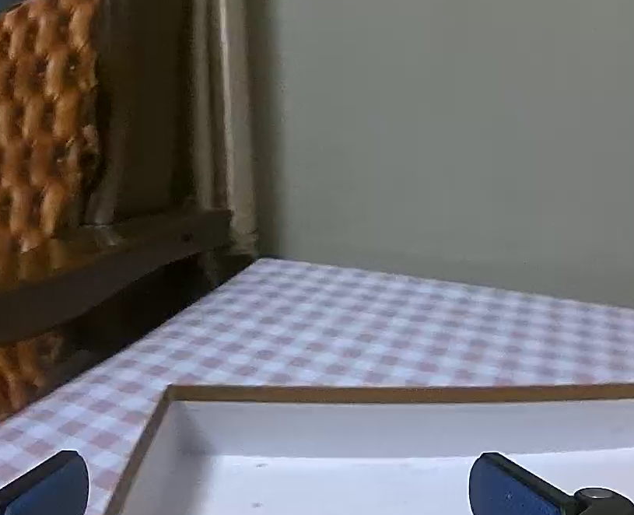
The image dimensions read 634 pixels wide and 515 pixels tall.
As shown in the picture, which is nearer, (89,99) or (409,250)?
(89,99)

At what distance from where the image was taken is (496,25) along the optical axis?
0.560 metres

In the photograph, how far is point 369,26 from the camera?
619mm

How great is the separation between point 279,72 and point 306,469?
0.509 m

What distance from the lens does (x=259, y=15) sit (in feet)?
2.191

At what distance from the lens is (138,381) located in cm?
40.1

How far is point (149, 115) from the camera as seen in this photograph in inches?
23.84

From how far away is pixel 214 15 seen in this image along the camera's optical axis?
0.635 m

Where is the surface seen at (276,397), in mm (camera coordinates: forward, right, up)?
(302, -21, -74)

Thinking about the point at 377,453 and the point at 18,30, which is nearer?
the point at 377,453

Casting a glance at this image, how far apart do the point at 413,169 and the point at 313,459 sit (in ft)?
1.340

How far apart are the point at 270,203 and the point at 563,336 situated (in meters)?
0.399

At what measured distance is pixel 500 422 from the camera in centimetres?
30.1

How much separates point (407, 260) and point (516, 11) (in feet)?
1.014

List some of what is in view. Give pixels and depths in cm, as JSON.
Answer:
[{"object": "shallow white box", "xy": [437, 414], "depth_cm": 30.0}]

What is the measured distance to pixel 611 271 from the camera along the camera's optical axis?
56.4cm

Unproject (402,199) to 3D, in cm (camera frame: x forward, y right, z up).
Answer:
(65.4, 9.7, 6.6)

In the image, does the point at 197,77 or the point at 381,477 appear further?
the point at 197,77
